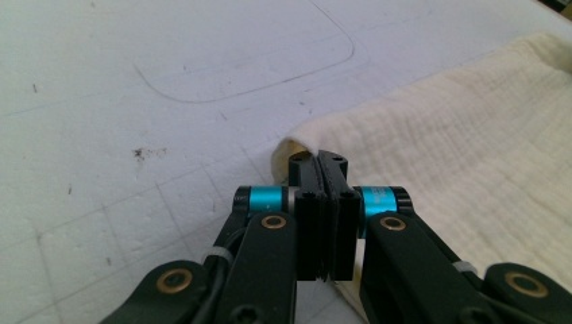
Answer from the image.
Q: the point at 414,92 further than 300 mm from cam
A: no
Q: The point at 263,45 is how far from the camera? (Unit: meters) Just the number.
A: 0.185
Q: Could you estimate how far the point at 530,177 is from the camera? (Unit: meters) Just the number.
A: 0.171
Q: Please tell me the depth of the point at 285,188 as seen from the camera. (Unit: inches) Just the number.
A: 3.4
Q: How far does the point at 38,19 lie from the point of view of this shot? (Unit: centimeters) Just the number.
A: 15.3
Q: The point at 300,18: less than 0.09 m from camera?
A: no
